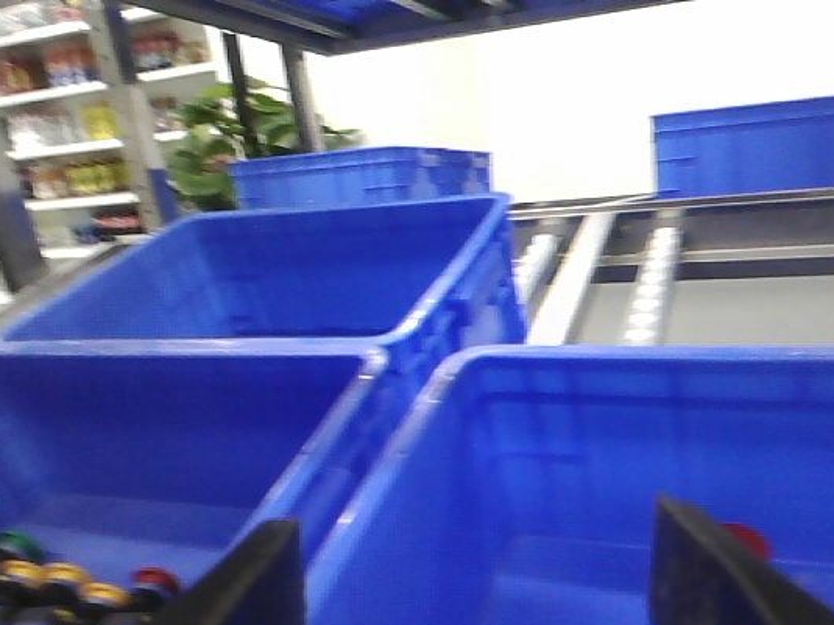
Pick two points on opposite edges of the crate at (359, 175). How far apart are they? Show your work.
True size ≈ 57.9 cm
Edge pixels: (235, 183), (489, 168)
Size in pixels = √((489 - 235)² + (183 - 168)²) = 254 px
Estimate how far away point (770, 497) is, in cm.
46.9
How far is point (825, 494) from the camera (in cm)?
45.6
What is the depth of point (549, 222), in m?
1.06
